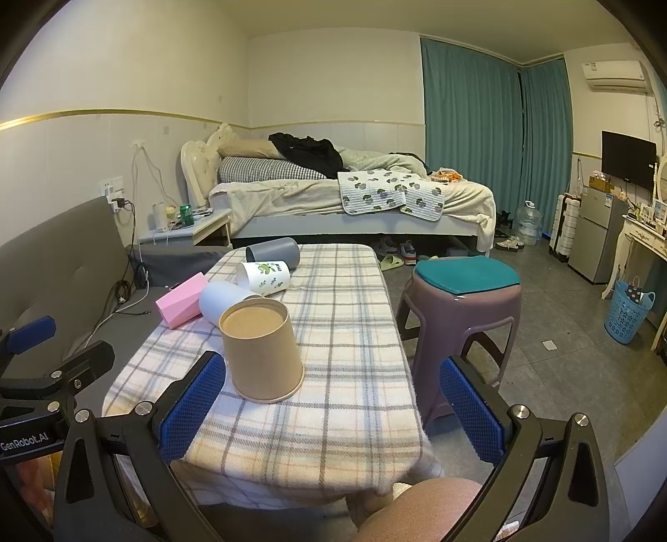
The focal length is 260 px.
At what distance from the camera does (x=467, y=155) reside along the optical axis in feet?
8.726

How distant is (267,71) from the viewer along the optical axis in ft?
7.410

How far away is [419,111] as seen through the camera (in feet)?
8.085

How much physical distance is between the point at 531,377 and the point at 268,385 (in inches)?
42.29

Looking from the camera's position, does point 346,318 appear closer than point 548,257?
Yes

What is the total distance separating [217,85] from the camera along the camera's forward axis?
1654 millimetres

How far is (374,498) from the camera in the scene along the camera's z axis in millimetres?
169

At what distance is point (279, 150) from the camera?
67.28 inches

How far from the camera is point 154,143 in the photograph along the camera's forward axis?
1081 mm

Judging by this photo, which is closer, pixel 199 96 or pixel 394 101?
pixel 199 96

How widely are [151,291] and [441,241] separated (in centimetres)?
201.4

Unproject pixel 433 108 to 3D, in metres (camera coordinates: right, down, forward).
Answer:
(1.211, -2.080, 2.424)

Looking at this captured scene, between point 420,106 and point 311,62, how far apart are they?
141.7 cm

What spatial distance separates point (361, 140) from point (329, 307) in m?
2.818

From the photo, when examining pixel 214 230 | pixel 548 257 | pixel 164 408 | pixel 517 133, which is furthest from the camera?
pixel 517 133

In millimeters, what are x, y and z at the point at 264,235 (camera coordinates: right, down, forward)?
(-451, -294, 1622)

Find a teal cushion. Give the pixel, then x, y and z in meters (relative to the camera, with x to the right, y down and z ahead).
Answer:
(467,275), at (0.345, -0.013, 0.599)

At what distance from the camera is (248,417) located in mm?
231
